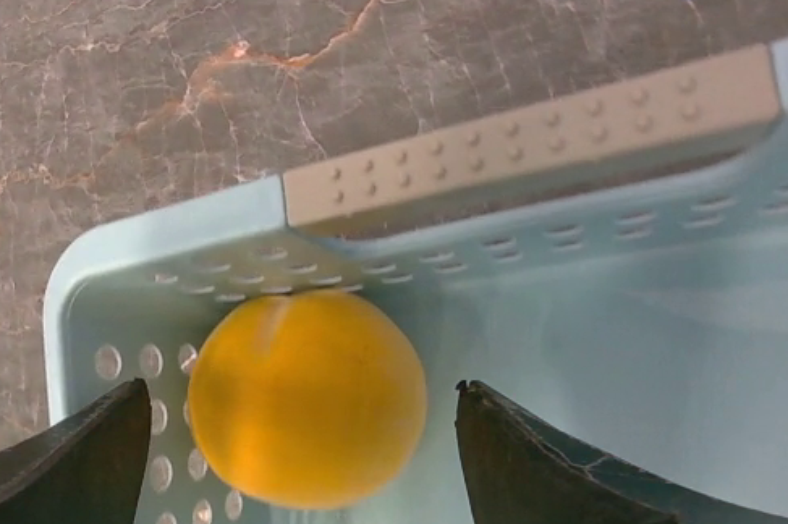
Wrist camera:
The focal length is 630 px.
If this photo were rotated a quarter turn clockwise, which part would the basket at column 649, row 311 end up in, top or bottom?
Bottom.
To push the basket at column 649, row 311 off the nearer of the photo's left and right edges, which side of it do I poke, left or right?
Left.
